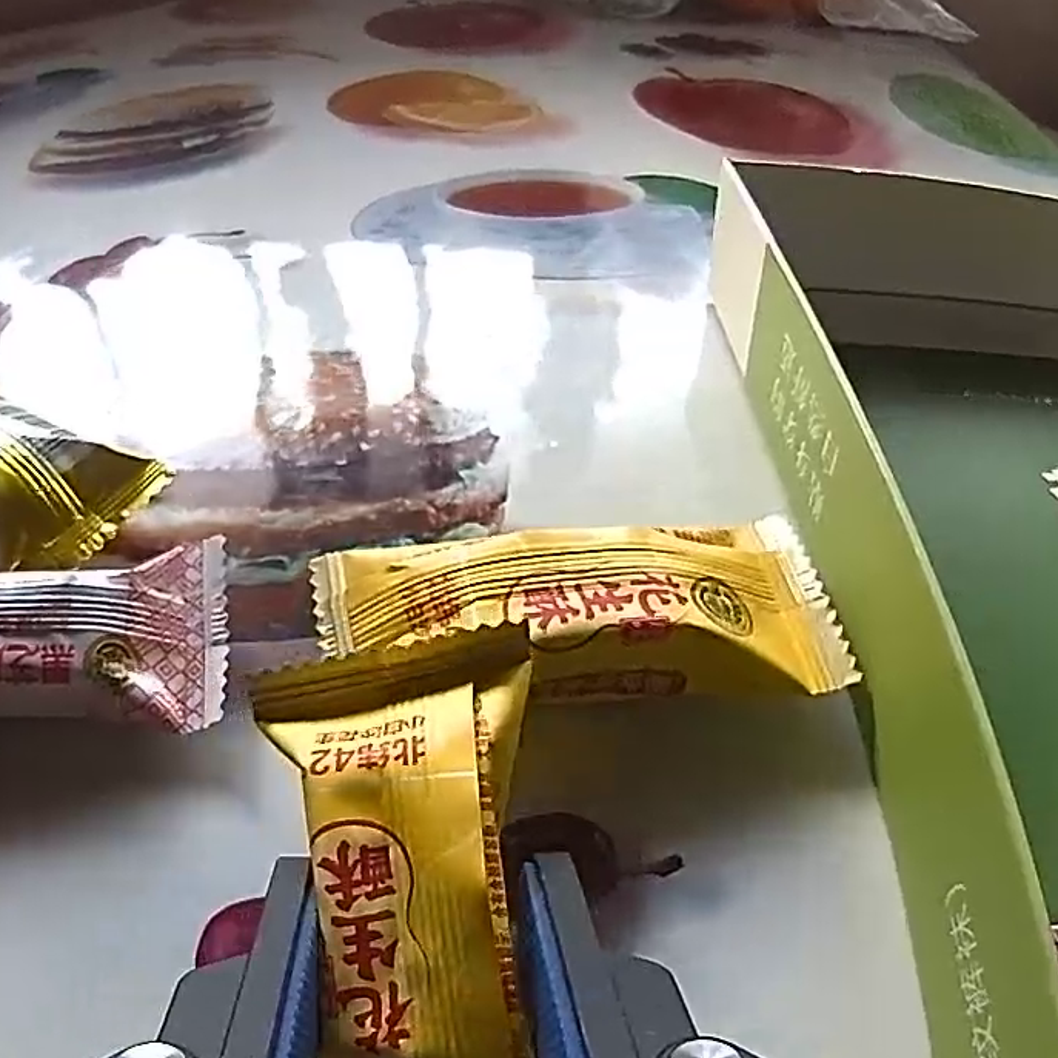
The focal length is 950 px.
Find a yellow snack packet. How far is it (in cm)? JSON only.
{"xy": [627, 615], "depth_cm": 13.3}
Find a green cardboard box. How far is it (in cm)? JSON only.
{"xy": [986, 385], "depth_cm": 18.7}
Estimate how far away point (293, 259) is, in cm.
23.8
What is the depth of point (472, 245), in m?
0.235
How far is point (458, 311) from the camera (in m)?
0.216
